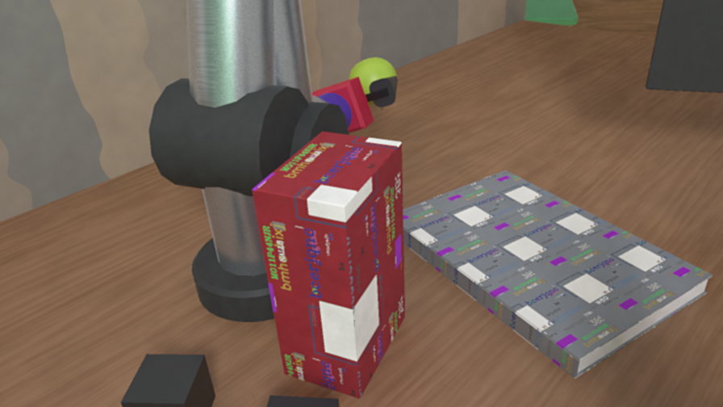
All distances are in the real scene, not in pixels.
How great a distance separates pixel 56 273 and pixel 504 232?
0.456 m

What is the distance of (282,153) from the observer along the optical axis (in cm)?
44.3

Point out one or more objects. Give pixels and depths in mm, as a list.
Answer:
- book [550, 268]: 506 mm
- box [335, 258]: 355 mm
- block [171, 382]: 384 mm

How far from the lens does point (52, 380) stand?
449mm

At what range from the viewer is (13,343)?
1.603 feet

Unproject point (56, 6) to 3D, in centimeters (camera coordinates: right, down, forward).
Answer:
(-34.8, -22.4, 64.0)

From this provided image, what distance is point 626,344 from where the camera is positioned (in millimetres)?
448

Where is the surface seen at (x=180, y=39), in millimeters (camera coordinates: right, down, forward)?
(-245, -222, 760)

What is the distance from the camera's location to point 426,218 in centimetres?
58.9

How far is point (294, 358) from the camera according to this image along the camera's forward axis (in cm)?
42.5

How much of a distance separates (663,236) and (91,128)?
677mm

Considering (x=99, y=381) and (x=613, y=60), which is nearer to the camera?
(x=99, y=381)

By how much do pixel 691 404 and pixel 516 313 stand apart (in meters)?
0.134

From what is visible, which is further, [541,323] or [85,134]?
[85,134]

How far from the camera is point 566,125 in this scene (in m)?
0.822

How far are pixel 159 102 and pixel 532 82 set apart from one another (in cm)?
72.6

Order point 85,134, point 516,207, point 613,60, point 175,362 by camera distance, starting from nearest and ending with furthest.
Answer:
point 175,362
point 516,207
point 85,134
point 613,60

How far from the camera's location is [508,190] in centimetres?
63.1
